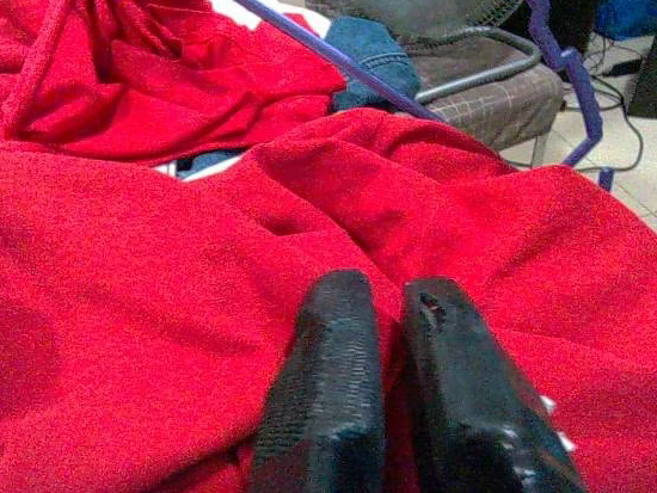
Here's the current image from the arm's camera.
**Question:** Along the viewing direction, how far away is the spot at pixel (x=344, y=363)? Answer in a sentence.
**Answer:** It's roughly 6.3 centimeters from the lens.

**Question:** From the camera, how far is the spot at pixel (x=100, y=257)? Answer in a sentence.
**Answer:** I'd estimate 10.7 centimeters.

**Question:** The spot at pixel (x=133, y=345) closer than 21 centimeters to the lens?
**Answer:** yes

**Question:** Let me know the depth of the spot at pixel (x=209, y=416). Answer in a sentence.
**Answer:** I'd estimate 8.5 centimeters.

